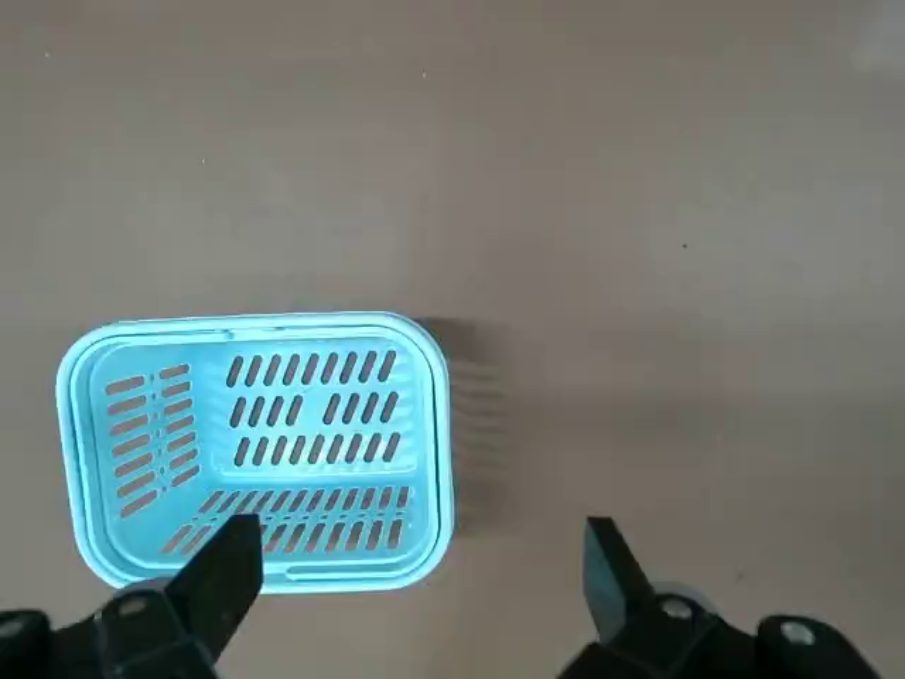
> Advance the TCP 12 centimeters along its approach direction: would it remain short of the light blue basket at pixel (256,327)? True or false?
True
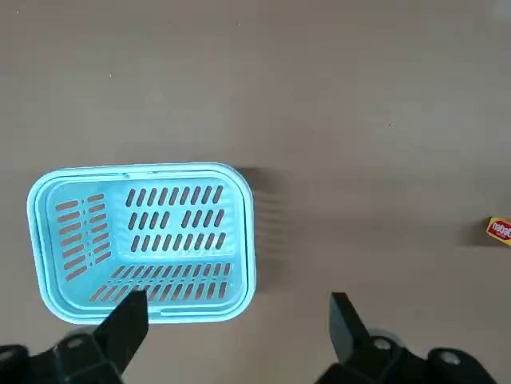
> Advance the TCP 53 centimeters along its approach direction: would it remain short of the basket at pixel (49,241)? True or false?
False
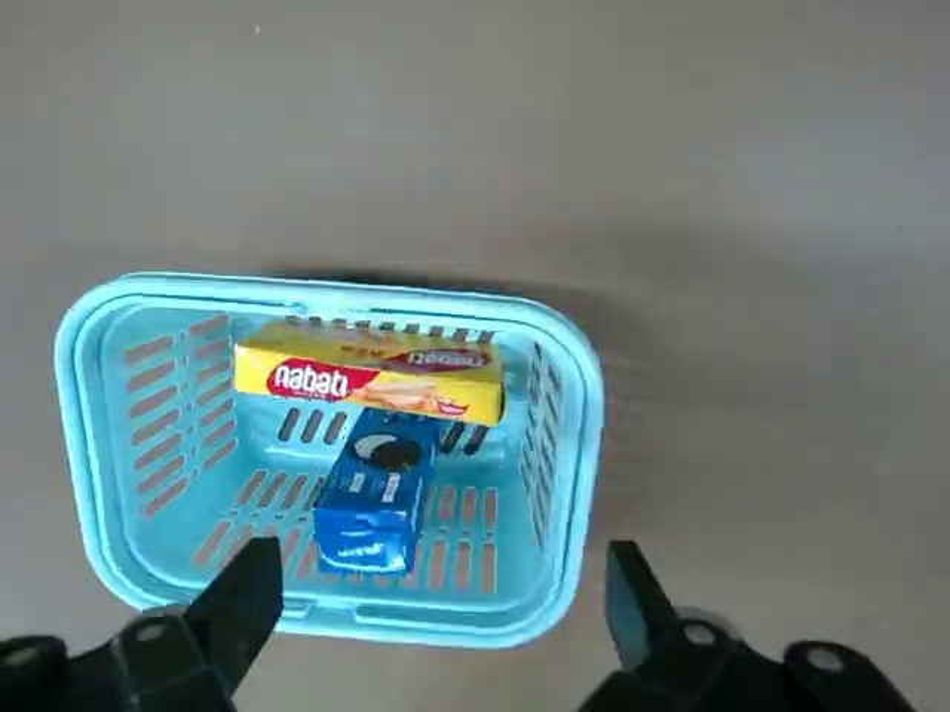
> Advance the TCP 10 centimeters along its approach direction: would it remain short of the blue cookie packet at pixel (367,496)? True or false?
True
